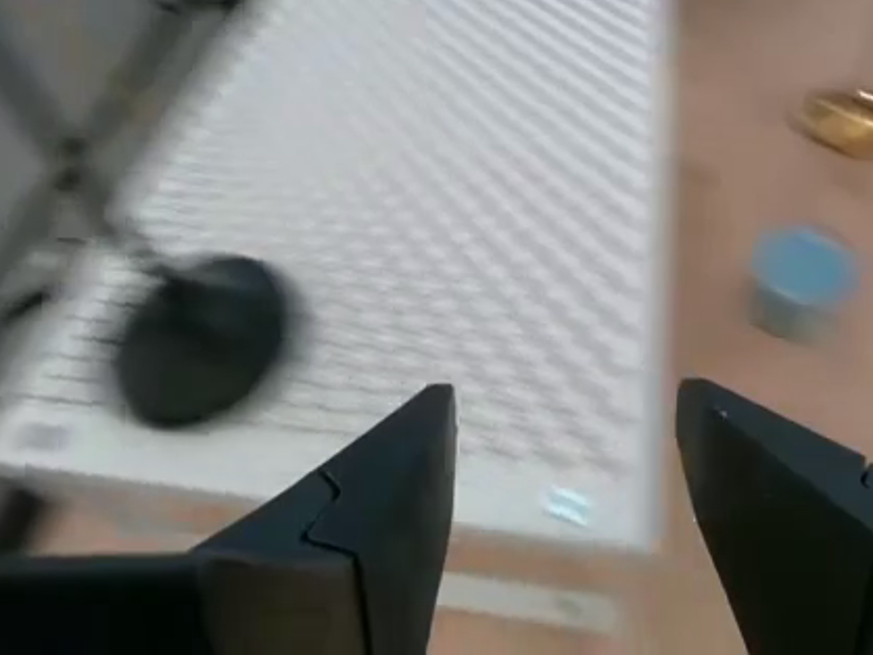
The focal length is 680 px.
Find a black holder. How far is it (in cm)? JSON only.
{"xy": [201, 338], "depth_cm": 21.9}
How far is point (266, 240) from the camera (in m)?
0.263
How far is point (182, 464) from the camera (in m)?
0.209
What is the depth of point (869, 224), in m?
0.414
